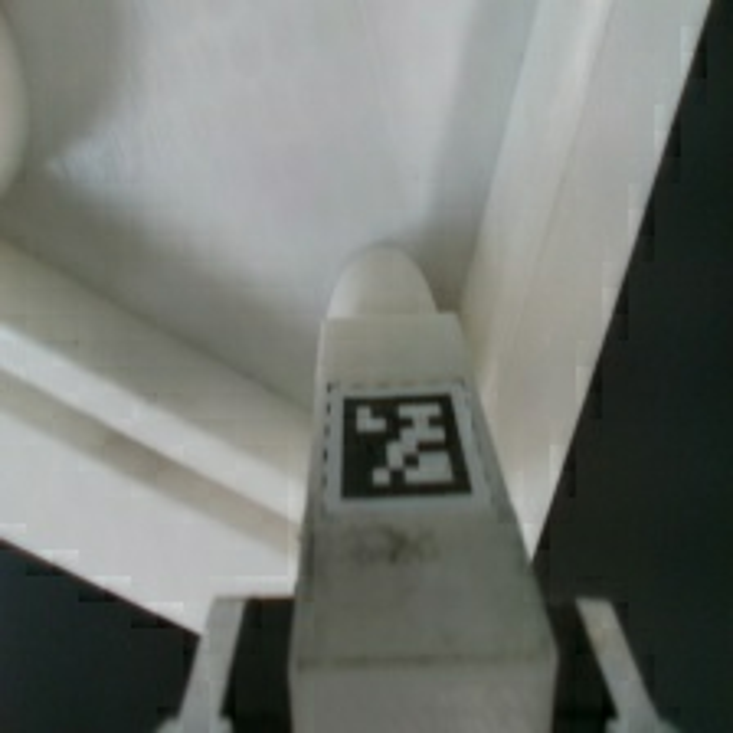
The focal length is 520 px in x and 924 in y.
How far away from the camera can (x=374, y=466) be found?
7.8 centimetres

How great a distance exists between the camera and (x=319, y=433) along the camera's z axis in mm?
83

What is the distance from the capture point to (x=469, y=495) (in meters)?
0.072

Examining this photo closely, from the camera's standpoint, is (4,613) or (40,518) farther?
(4,613)

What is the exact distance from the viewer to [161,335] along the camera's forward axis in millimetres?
144

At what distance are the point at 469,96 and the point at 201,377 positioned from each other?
0.273 feet

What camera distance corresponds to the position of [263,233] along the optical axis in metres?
0.142

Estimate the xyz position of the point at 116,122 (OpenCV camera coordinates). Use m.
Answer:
(-0.066, -0.035, 0.134)

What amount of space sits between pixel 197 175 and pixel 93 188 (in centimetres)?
2.8

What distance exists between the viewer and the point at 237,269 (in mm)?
144

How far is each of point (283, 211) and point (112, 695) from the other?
11.4 centimetres

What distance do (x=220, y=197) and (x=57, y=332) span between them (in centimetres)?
4.3

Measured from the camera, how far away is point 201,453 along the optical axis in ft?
0.417

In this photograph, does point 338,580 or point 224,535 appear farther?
point 224,535

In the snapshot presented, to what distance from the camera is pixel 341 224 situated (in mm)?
143

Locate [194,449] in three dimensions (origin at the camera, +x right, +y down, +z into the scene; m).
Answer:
(-0.043, 0.012, 0.127)

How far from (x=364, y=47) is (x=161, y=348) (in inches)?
2.78

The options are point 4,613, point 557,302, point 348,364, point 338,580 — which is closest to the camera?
point 338,580

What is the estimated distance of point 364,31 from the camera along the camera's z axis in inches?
5.21

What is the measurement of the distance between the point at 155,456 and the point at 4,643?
8.8 cm

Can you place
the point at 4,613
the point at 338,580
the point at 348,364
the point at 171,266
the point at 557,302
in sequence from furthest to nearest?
the point at 4,613
the point at 171,266
the point at 557,302
the point at 348,364
the point at 338,580

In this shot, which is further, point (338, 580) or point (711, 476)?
point (711, 476)

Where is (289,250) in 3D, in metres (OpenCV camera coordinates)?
(-0.023, -0.017, 0.144)
